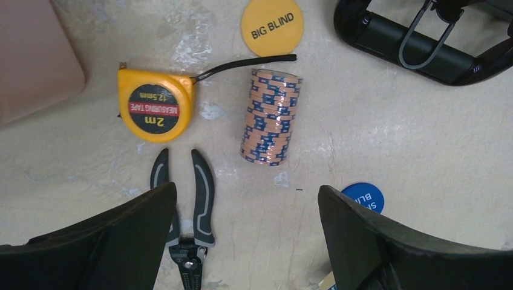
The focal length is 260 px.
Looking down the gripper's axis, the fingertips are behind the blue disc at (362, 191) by 6 centimeters.
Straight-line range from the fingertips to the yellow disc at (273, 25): 13 centimeters.
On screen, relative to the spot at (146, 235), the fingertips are higher.
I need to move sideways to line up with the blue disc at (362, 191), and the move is 11 centimeters to the right.
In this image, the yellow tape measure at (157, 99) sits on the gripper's left.
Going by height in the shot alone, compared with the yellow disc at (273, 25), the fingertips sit lower.
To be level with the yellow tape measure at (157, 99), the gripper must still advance 8 centimeters.
